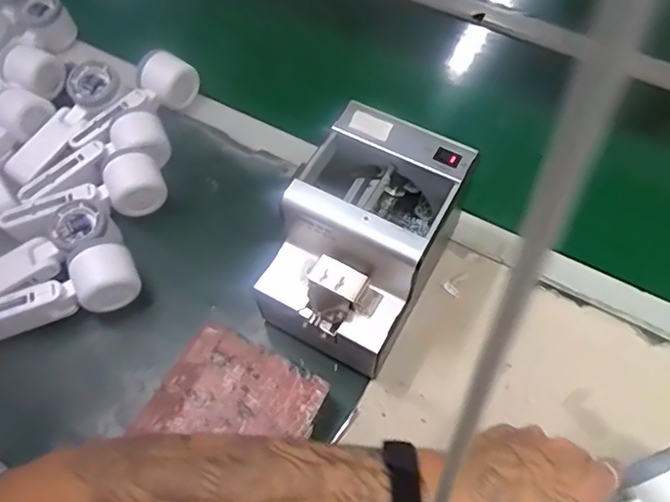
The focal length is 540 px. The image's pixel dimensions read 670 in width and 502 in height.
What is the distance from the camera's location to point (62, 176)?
22.19 inches

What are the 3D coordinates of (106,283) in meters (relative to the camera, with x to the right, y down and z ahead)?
(-0.213, 0.031, 0.500)

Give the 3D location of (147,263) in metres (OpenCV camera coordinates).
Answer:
(-0.195, 0.013, 0.558)

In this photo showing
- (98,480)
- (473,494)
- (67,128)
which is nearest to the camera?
(98,480)

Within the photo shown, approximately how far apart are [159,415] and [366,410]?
7.05 inches

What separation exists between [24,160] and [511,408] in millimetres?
558

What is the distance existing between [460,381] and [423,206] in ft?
0.548

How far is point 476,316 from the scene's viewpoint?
0.537 m

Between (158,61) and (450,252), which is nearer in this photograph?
(450,252)

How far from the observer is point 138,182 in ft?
1.839

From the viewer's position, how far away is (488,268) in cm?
56.3

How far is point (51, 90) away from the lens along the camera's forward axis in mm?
635

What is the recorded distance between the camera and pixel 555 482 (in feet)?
1.180

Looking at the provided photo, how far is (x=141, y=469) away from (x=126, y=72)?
18.26 inches

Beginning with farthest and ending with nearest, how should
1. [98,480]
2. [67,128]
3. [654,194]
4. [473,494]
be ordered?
[654,194], [67,128], [473,494], [98,480]

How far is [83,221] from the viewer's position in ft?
1.724

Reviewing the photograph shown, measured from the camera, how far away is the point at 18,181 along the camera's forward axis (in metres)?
0.566

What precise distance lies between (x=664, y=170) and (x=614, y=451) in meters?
1.068

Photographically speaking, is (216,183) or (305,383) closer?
(305,383)

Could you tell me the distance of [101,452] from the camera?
0.335 meters

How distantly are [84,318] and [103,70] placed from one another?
28.3cm

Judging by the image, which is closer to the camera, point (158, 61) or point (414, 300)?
point (414, 300)

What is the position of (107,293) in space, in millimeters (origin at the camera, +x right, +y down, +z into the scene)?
(-215, 40, 507)
